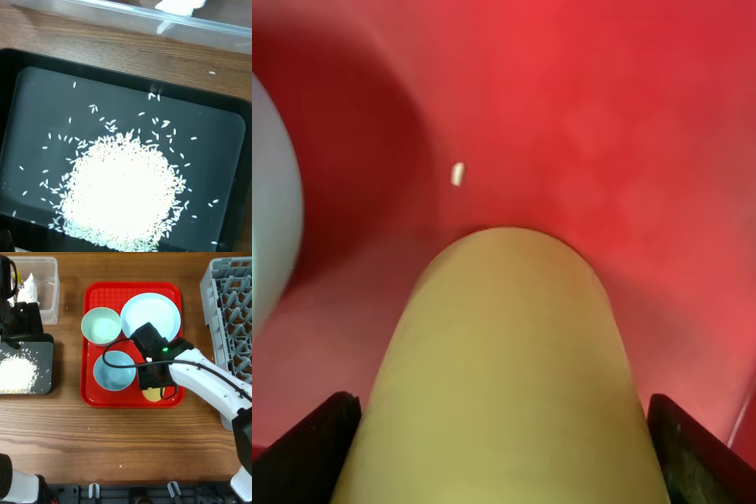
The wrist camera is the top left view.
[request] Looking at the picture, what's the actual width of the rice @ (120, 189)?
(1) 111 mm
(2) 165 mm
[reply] 1
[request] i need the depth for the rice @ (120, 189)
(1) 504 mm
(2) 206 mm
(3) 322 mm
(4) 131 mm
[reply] 3
